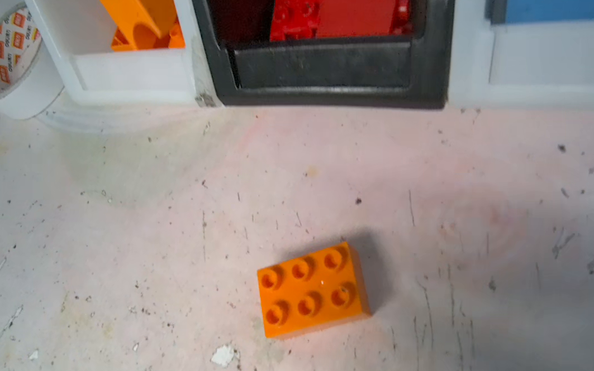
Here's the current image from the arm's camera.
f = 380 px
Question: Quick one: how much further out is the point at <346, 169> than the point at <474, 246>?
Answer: 1.6 inches

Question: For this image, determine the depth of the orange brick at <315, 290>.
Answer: 6.6 inches

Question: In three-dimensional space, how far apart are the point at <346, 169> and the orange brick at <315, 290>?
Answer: 2.7 inches

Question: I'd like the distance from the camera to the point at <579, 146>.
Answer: 6.6 inches

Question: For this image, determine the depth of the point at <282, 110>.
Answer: 9.6 inches

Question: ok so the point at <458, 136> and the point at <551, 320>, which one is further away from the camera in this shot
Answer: the point at <458, 136>

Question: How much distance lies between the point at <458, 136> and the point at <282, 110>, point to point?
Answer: 4.1 inches

